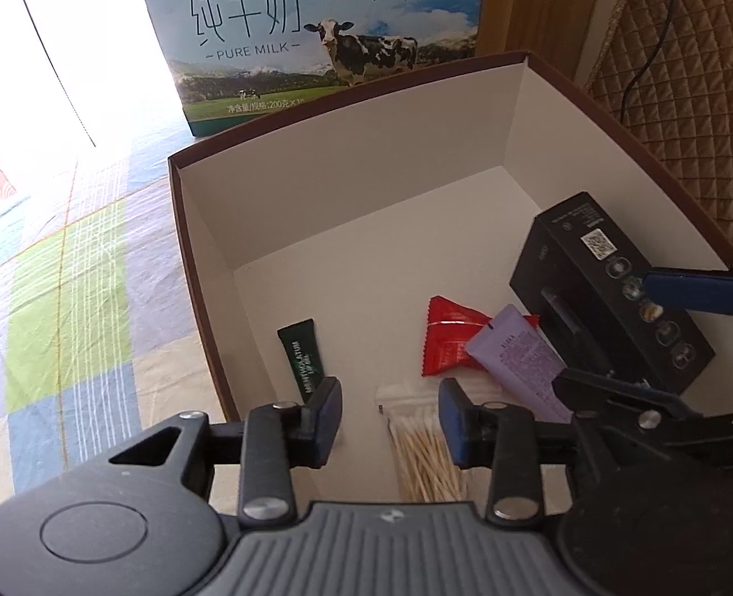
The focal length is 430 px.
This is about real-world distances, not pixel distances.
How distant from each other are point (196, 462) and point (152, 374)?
0.729ft

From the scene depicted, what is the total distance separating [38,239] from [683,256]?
539 mm

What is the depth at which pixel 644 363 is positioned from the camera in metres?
0.177

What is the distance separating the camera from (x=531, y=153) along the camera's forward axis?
0.967ft

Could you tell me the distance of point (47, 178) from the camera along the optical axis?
0.384 meters

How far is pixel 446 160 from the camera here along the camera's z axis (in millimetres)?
304

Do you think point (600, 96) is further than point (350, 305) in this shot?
Yes

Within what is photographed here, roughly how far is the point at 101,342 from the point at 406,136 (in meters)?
0.272

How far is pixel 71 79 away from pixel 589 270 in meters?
1.580

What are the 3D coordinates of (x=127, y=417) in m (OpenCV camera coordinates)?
(-0.167, 0.084, 0.255)

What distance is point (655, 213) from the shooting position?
0.203 m

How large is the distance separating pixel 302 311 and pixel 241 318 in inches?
1.67

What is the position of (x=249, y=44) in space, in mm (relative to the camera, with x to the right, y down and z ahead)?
(-99, -206, 295)

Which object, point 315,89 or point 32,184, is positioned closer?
point 315,89

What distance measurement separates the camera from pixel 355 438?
24.2 cm

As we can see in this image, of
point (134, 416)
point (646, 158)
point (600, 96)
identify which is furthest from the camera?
point (600, 96)

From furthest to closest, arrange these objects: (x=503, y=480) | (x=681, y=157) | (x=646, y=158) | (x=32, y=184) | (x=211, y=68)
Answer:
(x=681, y=157) > (x=32, y=184) > (x=211, y=68) > (x=646, y=158) > (x=503, y=480)

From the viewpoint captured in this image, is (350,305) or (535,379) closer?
(535,379)

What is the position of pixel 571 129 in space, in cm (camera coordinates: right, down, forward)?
(13.3, -11.0, 24.1)

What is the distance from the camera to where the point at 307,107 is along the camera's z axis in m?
0.218

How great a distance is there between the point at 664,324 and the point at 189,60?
0.397 meters

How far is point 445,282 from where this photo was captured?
0.949ft

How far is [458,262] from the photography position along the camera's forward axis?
29.6 cm
